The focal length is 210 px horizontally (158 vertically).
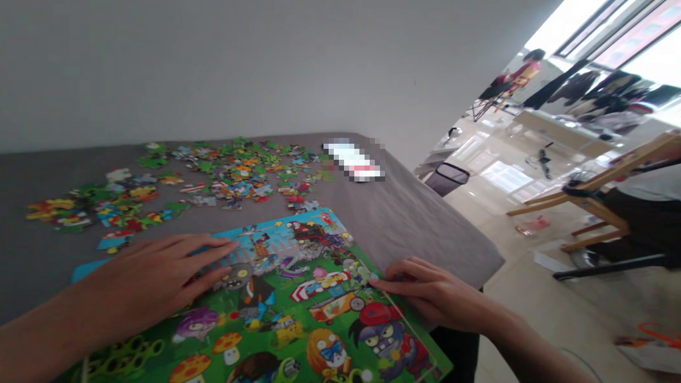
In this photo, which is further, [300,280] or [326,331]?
[300,280]

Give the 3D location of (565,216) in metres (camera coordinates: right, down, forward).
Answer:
(1.722, 0.260, 1.536)

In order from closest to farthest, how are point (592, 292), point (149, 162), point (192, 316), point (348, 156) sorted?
1. point (192, 316)
2. point (149, 162)
3. point (348, 156)
4. point (592, 292)

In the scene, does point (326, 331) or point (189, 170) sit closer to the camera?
point (326, 331)

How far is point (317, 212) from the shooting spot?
0.333 metres

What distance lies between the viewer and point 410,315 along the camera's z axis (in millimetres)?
232

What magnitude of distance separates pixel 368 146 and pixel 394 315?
1.461 ft

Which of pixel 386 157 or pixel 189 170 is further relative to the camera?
pixel 386 157

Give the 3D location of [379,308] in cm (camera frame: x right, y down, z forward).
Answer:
(4.8, 18.9, 23.3)

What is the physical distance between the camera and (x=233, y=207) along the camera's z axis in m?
0.302

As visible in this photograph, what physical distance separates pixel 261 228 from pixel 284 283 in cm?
10.2

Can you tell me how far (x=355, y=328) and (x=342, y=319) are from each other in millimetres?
19

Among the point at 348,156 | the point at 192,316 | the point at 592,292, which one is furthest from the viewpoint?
the point at 592,292

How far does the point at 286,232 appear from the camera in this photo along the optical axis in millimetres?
291

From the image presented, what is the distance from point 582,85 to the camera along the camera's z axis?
2.960 m

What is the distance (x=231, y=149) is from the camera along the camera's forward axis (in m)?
0.397

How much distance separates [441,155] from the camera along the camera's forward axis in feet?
4.570

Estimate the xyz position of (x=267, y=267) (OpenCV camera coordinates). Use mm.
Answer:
(-90, 125, 245)

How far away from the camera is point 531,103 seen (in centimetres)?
357.8

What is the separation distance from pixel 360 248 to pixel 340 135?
370mm

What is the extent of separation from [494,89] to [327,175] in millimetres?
3755

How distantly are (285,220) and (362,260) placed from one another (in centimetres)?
13.8

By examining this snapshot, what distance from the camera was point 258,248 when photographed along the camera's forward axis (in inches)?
10.34
